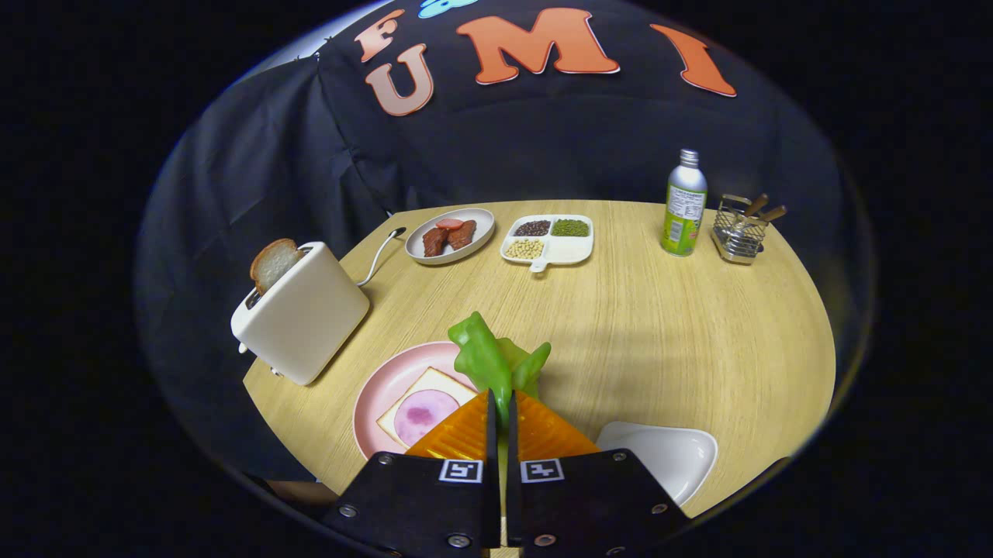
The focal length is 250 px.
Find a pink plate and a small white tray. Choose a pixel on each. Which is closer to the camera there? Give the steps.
Pink plate: pixel (398, 373), depth ~ 27.3 cm
Small white tray: pixel (567, 250), depth ~ 40.1 cm
Compare the depths: 27.3 < 40.1
Closer: pink plate
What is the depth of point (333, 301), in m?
0.330
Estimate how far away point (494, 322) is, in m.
0.340
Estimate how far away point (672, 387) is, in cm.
20.4
